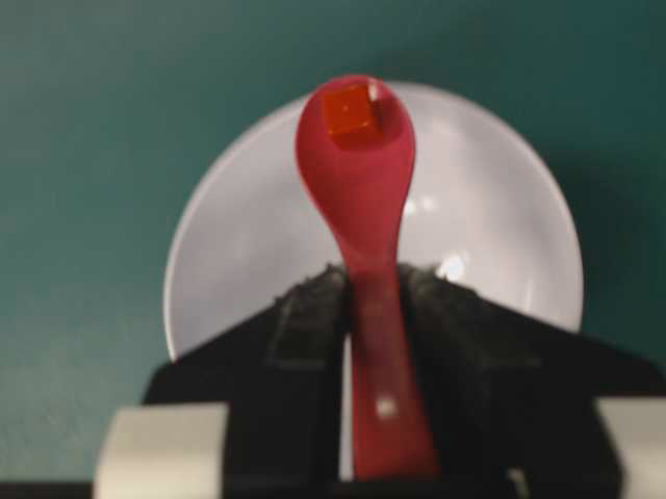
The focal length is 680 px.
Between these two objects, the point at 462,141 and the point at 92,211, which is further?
the point at 92,211

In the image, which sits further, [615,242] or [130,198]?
[130,198]

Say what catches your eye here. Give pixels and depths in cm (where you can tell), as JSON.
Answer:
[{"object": "tiny red block", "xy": [349, 113]}, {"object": "white bowl", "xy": [489, 218], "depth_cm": 27.1}, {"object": "pink-red spoon", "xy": [359, 177]}]

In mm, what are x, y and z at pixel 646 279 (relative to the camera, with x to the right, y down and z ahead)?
(131, 8, 280)

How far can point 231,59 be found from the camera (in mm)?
372

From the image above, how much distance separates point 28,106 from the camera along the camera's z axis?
40.4cm

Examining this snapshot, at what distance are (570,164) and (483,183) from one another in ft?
0.197

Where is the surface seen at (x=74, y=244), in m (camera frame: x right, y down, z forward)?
(-0.138, -0.008, 0.365)

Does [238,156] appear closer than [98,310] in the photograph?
Yes

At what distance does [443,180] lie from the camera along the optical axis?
0.928 feet

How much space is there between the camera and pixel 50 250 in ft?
1.209

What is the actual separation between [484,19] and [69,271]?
25.1cm

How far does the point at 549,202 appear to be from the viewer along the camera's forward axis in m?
0.237

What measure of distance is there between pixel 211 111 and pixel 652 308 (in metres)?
0.237

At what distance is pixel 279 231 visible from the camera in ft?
0.985

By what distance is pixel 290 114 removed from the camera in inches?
10.84

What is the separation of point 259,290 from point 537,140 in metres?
0.144

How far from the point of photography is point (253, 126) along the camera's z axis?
355mm
